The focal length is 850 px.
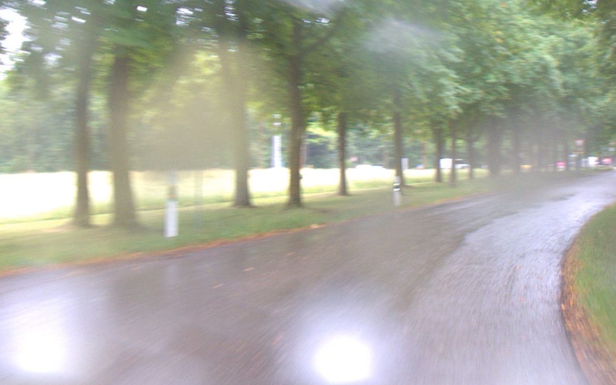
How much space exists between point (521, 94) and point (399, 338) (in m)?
44.6

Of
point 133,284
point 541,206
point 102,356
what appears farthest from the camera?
point 541,206

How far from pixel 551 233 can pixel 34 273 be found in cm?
996

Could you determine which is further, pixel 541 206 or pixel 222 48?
pixel 222 48

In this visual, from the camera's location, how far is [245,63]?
1274 inches

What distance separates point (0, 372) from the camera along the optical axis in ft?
19.5

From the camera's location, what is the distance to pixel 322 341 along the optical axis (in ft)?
22.9

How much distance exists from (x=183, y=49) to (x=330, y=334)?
2552 centimetres

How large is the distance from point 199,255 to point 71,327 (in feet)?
18.4

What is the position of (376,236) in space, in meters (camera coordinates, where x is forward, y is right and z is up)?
(15.72, 1.27, -0.77)

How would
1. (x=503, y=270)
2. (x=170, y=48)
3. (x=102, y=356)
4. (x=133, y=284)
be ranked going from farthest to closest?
(x=170, y=48), (x=503, y=270), (x=133, y=284), (x=102, y=356)

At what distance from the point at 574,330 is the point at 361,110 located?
1183 inches

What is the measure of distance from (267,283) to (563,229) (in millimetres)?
9217

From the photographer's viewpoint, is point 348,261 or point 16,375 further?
point 348,261

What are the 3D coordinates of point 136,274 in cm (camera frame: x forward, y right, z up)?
(1078, -214, -97)

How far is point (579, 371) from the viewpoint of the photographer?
6272 mm

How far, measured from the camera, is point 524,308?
28.5 ft

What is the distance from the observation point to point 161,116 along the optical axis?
3605 cm

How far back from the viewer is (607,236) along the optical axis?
1556 cm

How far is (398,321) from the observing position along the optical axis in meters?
7.89

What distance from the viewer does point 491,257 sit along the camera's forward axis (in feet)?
42.1

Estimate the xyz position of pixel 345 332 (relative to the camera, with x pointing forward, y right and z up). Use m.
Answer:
(7.40, 0.33, -1.15)

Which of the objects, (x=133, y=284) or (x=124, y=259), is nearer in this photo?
(x=133, y=284)
